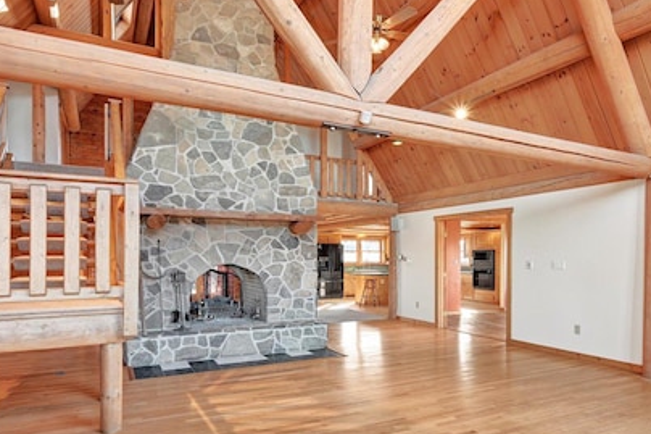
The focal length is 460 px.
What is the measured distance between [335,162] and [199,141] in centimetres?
326

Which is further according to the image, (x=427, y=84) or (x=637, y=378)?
(x=427, y=84)

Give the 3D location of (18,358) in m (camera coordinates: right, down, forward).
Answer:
(-3.62, 1.70, 5.55)

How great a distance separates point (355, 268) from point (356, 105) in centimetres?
961

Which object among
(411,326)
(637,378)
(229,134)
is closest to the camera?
(637,378)

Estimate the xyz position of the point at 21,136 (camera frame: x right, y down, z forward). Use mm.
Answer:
(-4869, -1255, 7883)

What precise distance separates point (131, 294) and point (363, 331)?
15.7ft

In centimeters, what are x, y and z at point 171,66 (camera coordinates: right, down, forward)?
(-87, -84, 280)

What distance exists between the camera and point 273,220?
5.79 metres

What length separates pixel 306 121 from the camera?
321 centimetres

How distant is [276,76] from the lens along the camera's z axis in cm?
622

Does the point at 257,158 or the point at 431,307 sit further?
the point at 431,307

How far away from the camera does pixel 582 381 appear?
4.47m

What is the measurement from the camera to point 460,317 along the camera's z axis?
9004mm

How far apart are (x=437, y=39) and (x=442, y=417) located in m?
2.98

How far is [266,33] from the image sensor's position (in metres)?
6.26

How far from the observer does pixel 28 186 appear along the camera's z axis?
3228 millimetres

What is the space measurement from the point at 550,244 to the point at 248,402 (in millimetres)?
4384

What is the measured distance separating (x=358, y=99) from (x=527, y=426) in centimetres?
269

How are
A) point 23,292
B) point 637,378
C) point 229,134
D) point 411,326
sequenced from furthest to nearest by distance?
point 411,326, point 229,134, point 637,378, point 23,292

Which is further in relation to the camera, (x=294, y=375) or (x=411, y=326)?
(x=411, y=326)

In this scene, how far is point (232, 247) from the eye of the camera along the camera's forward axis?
5.85 m

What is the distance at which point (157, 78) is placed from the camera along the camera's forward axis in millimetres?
2739
